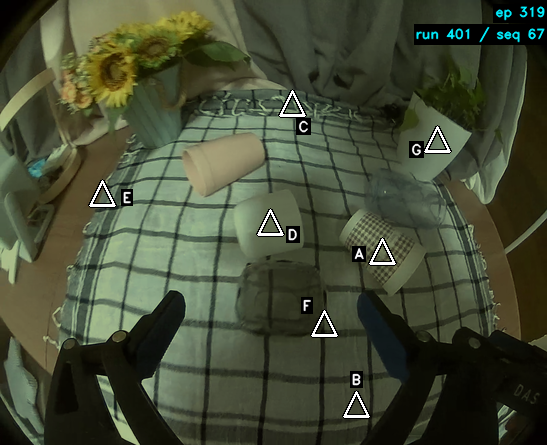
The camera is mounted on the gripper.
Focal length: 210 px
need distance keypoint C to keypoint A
It's about 37.8 cm.
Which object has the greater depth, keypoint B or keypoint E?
Keypoint E is the more distant one.
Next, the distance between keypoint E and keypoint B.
Approximately 50.4 cm.
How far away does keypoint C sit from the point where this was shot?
40.7 cm or so.
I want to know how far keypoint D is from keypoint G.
Just about 33.7 cm.
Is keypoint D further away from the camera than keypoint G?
no
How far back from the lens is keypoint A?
Roughly 19.8 cm from the viewpoint.
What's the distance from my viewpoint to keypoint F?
Its depth is about 20.9 cm.
